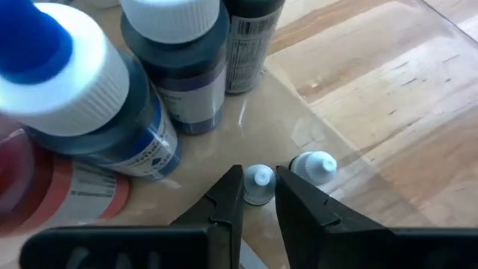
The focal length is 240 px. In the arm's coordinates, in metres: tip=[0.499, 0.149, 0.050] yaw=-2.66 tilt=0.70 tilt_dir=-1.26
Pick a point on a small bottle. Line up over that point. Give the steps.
Small bottle: pixel (260, 183)
Going straight down, the gripper lands at: (263, 178)
Offset right in the picture ≈ -0.003 m
Offset up in the picture ≈ -0.003 m
Picture right, in the arm's axes = (cos(yaw), sin(yaw)) = (cos(-2.66), sin(-2.66)) = (-0.886, -0.463)
Picture up, in the arm's axes = (-sin(yaw), cos(yaw)) = (0.463, -0.886)
Move = offset right · picture right + offset up · picture up = -0.003 · (-0.886, -0.463) + (-0.003) · (0.463, -0.886) = (0.001, 0.004) m
Target = tip + move = (0.499, 0.149) + (0.001, 0.004) = (0.500, 0.153) m
Length of the move = √(0.001² + 0.004²) = 0.004 m
Already lined up (within 0.02 m)? 0.004 < 0.02, so yes
